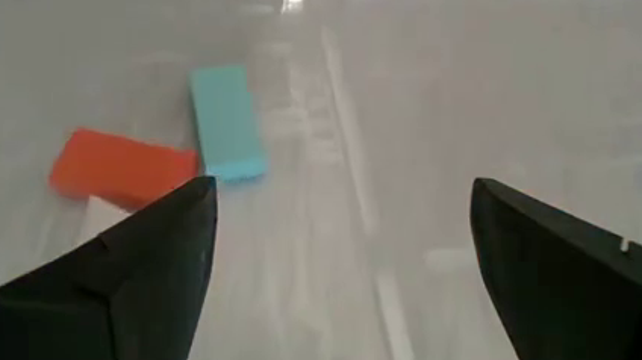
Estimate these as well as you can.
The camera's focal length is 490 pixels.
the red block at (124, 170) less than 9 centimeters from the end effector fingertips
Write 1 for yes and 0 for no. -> 0
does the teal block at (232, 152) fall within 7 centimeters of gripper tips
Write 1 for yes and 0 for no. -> 0
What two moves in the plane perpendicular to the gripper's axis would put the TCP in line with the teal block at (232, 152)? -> left by 4.0 centimeters, then down by 4.3 centimeters
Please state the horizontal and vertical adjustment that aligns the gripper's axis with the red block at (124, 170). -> left by 8.9 centimeters, then down by 4.7 centimeters
